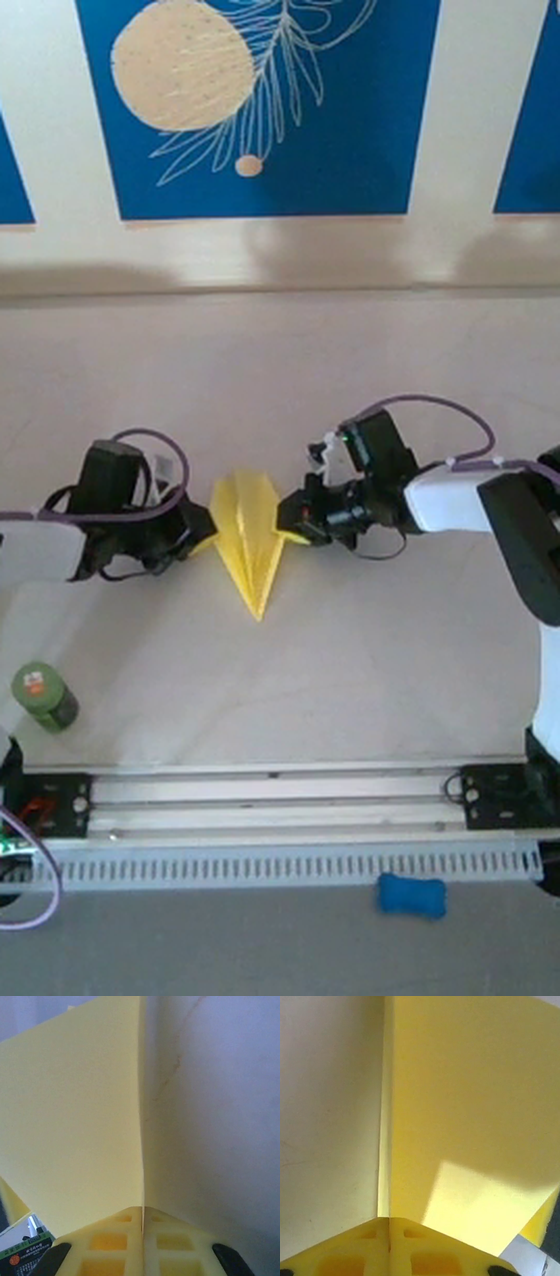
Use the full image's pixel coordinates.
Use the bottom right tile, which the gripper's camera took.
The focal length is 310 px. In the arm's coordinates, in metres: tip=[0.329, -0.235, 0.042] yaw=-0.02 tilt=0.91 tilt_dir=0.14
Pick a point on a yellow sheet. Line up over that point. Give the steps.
Yellow sheet: pixel (488, 1102)
Where the gripper would land: (334, 1205)
Error right in the picture: about 0.047 m
Error up in the picture: about 0.031 m
Picture right, in the arm's axes = (cos(yaw), sin(yaw)) = (cos(-0.02), sin(-0.02)) = (1.000, -0.020)
Picture up, in the arm's axes = (-sin(yaw), cos(yaw)) = (0.020, 1.000)
Move = error right * picture right + error up * picture up = 0.047 * (1.000, -0.020) + 0.031 * (0.020, 1.000) = (0.048, 0.030) m
Target = tip + move = (0.329, -0.235) + (0.048, 0.030) = (0.377, -0.205) m
Distance to move = sqrt(0.048^2 + 0.030^2) = 0.057 m
Lined up already (within 0.02 m)? 0.057 >= 0.02, so no
